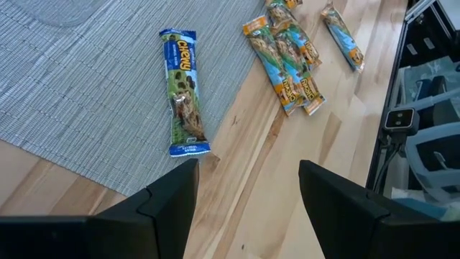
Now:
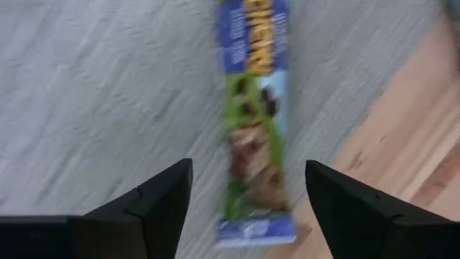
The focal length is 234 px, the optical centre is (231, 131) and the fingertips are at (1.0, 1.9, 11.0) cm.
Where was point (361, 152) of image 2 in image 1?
[236, 116]
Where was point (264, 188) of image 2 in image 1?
[192, 122]
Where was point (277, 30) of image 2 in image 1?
[191, 54]
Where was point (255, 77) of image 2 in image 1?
[184, 71]
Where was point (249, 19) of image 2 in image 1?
[179, 48]
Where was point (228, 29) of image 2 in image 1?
[170, 52]
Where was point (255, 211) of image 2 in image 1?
[189, 138]
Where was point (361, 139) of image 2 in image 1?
[235, 110]
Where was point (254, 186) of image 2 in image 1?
[187, 121]
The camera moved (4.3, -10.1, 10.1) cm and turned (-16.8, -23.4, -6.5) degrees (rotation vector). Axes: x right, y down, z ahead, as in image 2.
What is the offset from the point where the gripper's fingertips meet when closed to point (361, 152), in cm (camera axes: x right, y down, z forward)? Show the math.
Same point in image 1: (236, 116)
Lens distortion: small
Corrected for the turn = (236, 116) rotated by (16.8, 23.4, 6.5) degrees = (349, 44)
Shift in y = 44 - 152 = -108 px
Pixels from centre = 44 - 131 = -87 px
Depth = (focal length * move down - pixels from centre * move ahead) / shift = (234 * (-10.1) - (-87) * 10.1) / (-108) = (-2363.4 - (-878.7)) / (-108) = -1484.7 / (-108) = 13.7 cm
Right of the camera = (x - centre x) * depth / focal length = (361 - 231) * 13.7 / 234 = 7.6 cm
Down from the camera = (y - centre y) * depth / focal length = (152 - 131) * 13.7 / 234 = 1.2 cm
From the fingertips = (right, down, depth) - fingertips = (7.6, 1.2, 13.7) - (1.0, 1.9, 11.0) = (6.6, -0.7, 2.7) cm
Would closing now pinch that exact spot? no
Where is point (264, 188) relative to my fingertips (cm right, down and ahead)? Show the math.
Same point in image 1: (192, 122)
Lens distortion: small
Corrected for the turn = (192, 122) rotated by (16.8, 23.4, 6.5) degrees = (296, 50)
Shift in y = 50 - 188 = -138 px
Pixels from centre = 50 - 131 = -81 px
Depth = (focal length * move down - pixels from centre * move ahead) / shift = (234 * (-10.1) - (-81) * 10.1) / (-138) = (-2363.4 - (-818.1)) / (-138) = -1545.3 / (-138) = 11.2 cm
Right of the camera = (x - centre x) * depth / focal length = (264 - 231) * 11.2 / 234 = 1.6 cm
Down from the camera = (y - centre y) * depth / focal length = (188 - 131) * 11.2 / 234 = 2.7 cm
From the fingertips = (right, down, depth) - fingertips = (1.6, 2.7, 11.2) - (1.0, 1.9, 11.0) = (0.6, 0.8, 0.2) cm
Would closing now pinch that exact spot? yes
